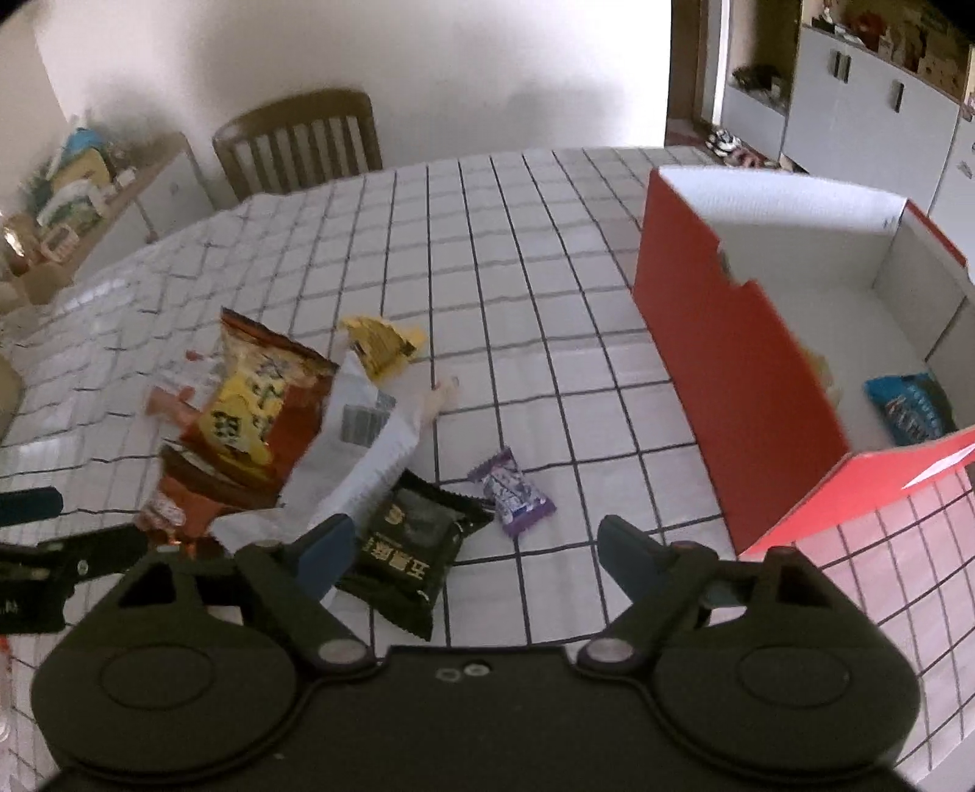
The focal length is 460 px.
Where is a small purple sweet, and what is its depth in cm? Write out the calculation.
Position in the image: (510, 491)
Endpoints: (487, 461), (534, 524)
Size in the image = √((534 - 487)² + (524 - 461)²) = 79 px
True size ≈ 4.3 cm
Depth = focal length · true size / size in the image = 460 · 4.3 / 79 = 25.0 cm
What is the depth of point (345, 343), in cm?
32.0
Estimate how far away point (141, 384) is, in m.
0.328
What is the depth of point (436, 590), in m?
0.191
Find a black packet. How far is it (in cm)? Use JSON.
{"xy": [415, 549], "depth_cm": 19.6}
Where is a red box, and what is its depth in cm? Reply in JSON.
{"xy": [732, 378], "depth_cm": 19.5}
